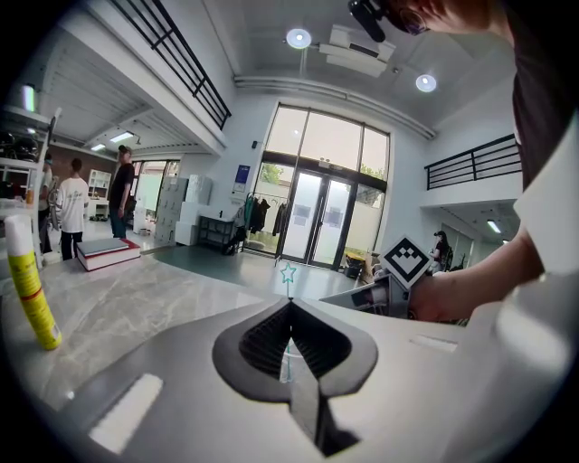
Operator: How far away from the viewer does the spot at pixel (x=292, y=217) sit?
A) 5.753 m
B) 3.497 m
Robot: B
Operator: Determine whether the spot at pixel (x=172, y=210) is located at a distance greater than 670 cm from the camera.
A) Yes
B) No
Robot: B
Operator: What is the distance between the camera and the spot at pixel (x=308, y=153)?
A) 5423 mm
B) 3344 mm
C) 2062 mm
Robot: B
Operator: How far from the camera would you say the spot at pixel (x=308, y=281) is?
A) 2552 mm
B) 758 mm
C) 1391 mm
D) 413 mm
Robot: A
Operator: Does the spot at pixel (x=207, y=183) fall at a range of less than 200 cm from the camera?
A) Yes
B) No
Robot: B
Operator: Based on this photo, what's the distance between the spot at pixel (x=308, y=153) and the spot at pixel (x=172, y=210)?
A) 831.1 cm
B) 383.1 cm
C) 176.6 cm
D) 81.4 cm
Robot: B
